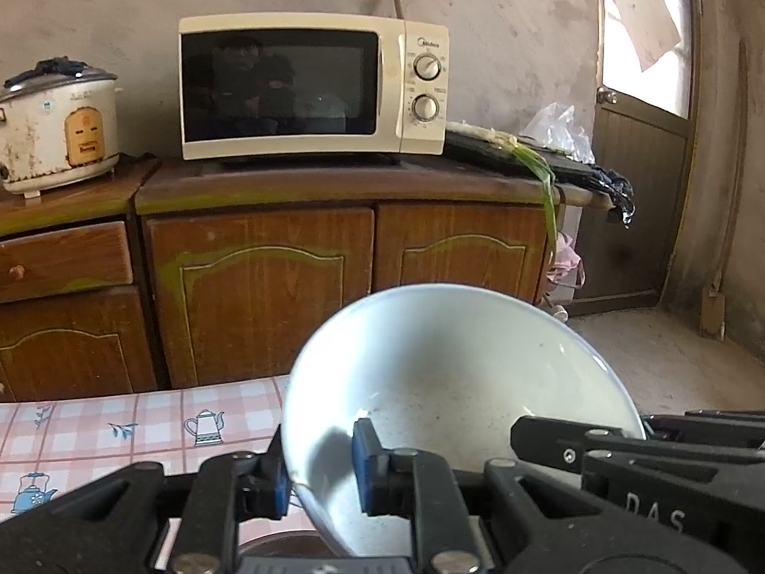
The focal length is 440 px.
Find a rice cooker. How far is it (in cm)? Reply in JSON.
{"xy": [54, 125], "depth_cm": 62.2}
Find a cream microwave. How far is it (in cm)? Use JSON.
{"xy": [312, 86], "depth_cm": 64.2}
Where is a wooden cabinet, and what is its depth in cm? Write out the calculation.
Position in the image: (258, 272)
Edges: (157, 303), (370, 286)
Apparent size = √((370 - 157)² + (303 - 286)²) = 214 px
Physical size ≈ 36.7 cm
Depth = focal length · physical size / apparent size = 440 · 36.7 / 214 = 75.5 cm
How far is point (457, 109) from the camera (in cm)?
110.6
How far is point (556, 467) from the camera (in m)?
0.143
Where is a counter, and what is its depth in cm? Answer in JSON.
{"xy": [105, 432], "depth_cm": 51.3}
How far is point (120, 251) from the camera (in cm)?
61.8
